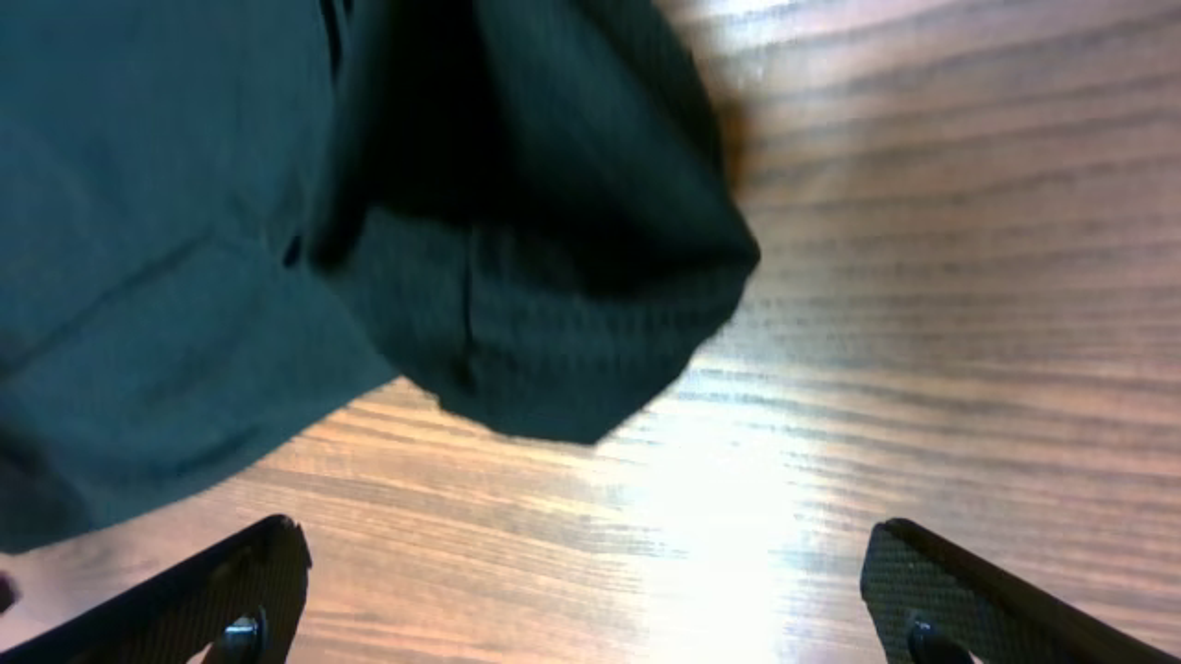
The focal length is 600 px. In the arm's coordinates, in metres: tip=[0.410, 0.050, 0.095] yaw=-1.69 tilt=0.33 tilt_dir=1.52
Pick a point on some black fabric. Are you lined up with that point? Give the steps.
Black fabric: pixel (456, 126)
Going straight down, the gripper lands at: (688, 326)
Error right in the picture ≈ -0.075 m
Error up in the picture ≈ 0.049 m
Picture right, in the arm's axes = (cos(yaw), sin(yaw)) = (cos(-1.69), sin(-1.69)) = (-0.119, -0.993)
Picture up, in the arm's axes = (-sin(yaw), cos(yaw)) = (0.993, -0.119)
Move = error right × picture right + error up × picture up = -0.075 × (-0.119, -0.993) + 0.049 × (0.993, -0.119) = (0.058, 0.069) m
Goal = tip + move = (0.410, 0.050) + (0.058, 0.069) = (0.468, 0.119) m
Length of the move = √(0.058² + 0.069²) = 0.090 m
Lined up (within 0.02 m)? 0.090 ≥ 0.02, so no
